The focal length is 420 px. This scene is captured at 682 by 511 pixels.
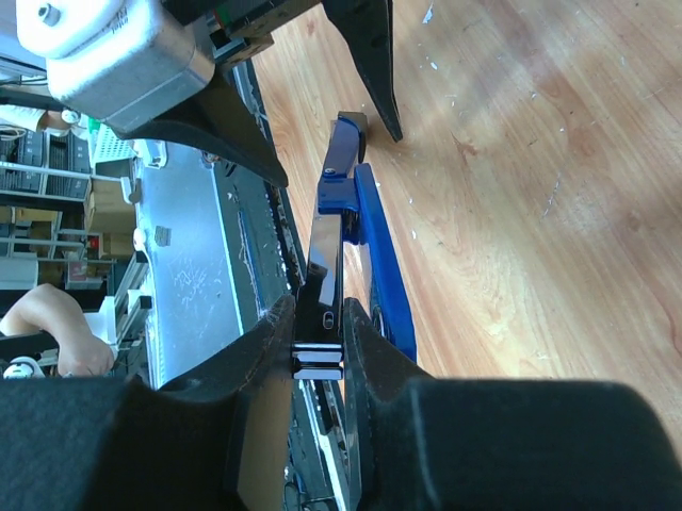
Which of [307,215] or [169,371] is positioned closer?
[307,215]

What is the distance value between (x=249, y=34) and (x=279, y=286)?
320mm

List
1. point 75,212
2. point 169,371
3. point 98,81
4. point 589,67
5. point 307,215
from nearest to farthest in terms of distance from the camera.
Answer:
point 98,81 < point 589,67 < point 307,215 < point 169,371 < point 75,212

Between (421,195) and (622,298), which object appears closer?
(622,298)

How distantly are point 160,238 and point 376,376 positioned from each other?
0.839 metres

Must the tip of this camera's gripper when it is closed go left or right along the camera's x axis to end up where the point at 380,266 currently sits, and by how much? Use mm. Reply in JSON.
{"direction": "right", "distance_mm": 23}

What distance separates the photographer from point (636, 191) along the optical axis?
0.658 feet

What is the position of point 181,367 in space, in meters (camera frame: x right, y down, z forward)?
(-0.266, 0.196, 0.702)

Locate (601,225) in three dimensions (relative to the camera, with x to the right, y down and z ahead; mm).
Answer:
(136, -14, 212)

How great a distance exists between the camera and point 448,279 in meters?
0.286

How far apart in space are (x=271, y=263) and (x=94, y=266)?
195.19 inches

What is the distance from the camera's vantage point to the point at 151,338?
0.863 m

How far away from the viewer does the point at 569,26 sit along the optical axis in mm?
230

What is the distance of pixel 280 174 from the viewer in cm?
27.3

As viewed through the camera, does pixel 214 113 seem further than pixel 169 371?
No

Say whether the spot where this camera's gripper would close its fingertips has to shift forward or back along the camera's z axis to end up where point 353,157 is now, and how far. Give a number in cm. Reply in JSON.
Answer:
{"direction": "forward", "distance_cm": 9.9}

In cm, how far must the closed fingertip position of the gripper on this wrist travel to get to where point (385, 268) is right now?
3.2

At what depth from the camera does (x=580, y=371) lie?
0.711 feet

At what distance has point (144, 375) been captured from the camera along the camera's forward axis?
3.671ft

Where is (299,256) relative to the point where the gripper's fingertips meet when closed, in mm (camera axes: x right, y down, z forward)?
(-35, -16, 304)

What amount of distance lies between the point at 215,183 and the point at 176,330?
0.286 metres

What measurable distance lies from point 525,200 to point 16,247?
5645 millimetres

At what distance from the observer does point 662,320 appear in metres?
0.190

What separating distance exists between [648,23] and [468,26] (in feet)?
0.370

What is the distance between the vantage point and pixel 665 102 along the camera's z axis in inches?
7.61

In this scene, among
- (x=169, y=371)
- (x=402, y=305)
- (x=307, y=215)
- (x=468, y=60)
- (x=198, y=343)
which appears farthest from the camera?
(x=169, y=371)

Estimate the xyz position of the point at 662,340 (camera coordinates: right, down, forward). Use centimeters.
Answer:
(15.0, 4.0, 19.0)
